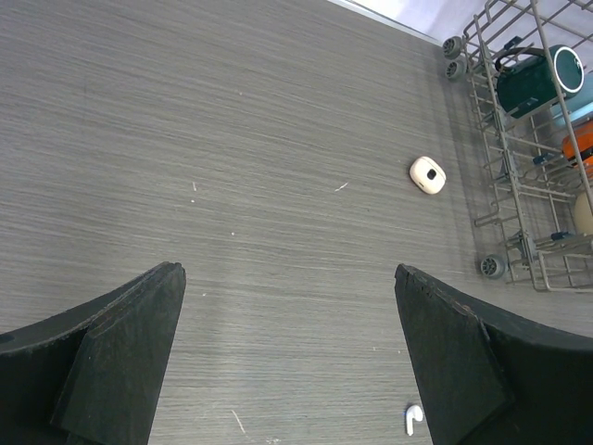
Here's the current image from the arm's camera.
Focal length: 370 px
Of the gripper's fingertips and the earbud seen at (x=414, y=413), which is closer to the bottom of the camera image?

The earbud seen at (x=414, y=413).

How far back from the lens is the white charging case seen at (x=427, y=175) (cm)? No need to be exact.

Around 51 cm.

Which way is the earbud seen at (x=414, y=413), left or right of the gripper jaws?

Right.

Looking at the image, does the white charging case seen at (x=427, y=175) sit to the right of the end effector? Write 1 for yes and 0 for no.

1

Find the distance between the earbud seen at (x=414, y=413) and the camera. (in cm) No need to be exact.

Around 40 cm.

